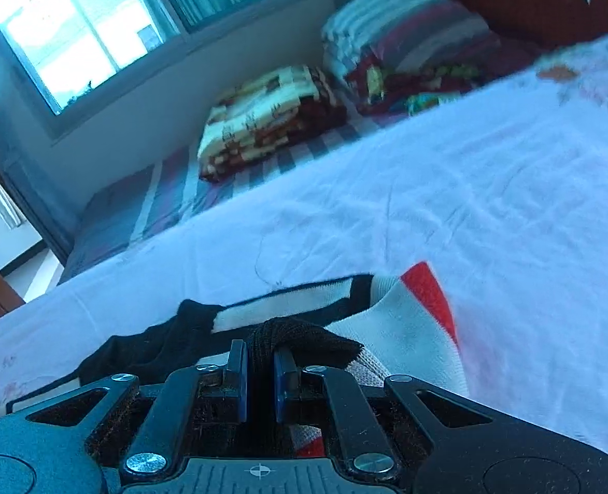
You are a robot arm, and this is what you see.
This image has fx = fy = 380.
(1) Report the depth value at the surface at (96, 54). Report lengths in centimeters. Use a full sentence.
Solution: The surface at (96, 54) is at a depth of 169 centimeters.
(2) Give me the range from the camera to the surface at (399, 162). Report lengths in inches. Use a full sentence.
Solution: In this image, the depth of the surface at (399, 162) is roughly 15 inches.
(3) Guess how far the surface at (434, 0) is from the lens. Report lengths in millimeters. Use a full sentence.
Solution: Measured from the camera, the surface at (434, 0) is 1052 millimeters away.
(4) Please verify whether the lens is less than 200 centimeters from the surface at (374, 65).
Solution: Yep
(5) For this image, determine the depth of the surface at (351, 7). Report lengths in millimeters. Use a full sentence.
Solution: From where the picture was taken, the surface at (351, 7) is about 1352 millimeters away.
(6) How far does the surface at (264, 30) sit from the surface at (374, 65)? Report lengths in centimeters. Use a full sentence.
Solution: The surface at (374, 65) and the surface at (264, 30) sit about 72 centimeters from each other.
